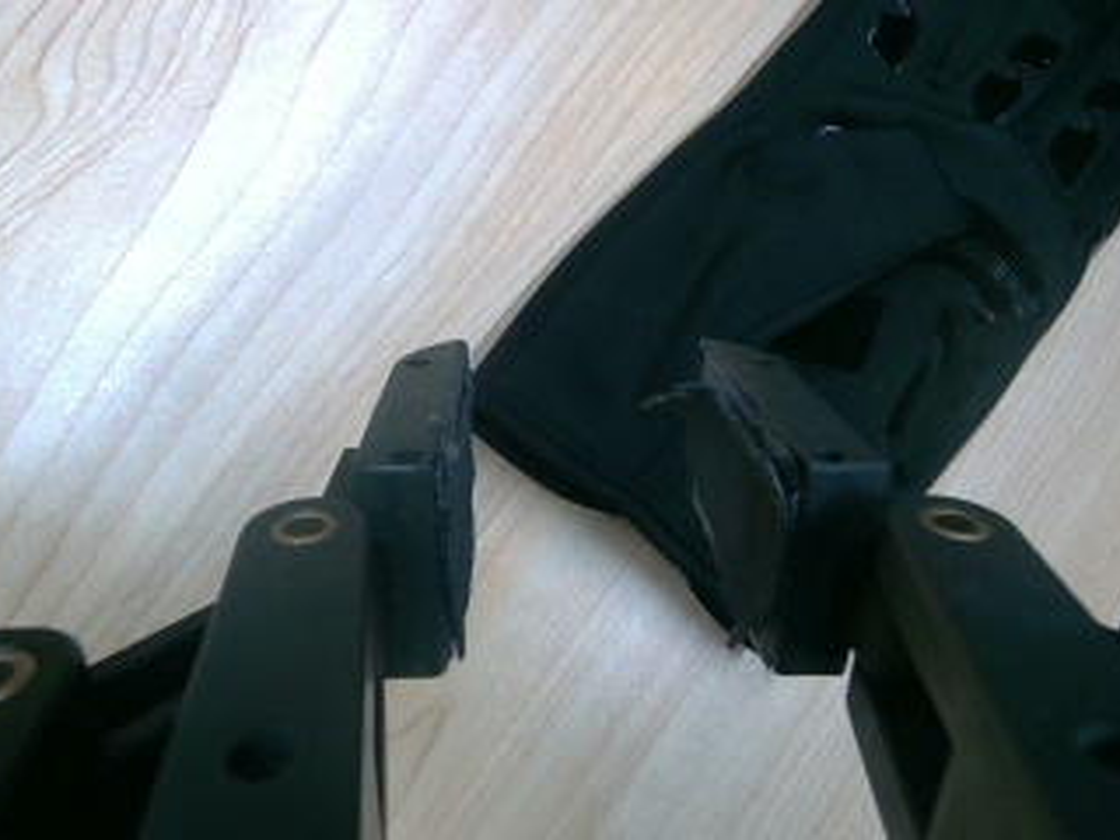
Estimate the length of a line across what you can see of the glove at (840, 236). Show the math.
Actual size ~ 9.5 cm
Endpoints: (714, 119), (1004, 388)
Size in the image = sqrt((1004 - 714)**2 + (388 - 119)**2) = 396 px
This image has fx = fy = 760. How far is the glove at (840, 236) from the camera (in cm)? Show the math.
Distance = focal length * actual size / size in the image = 760 * 9.5 / 396 = 18.2 cm
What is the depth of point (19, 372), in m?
0.16
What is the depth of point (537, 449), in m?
0.16
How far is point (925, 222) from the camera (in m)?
0.18
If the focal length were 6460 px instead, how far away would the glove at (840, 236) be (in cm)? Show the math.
Distance = focal length * actual size / size in the image = 6460 * 9.5 / 396 = 155.0 cm
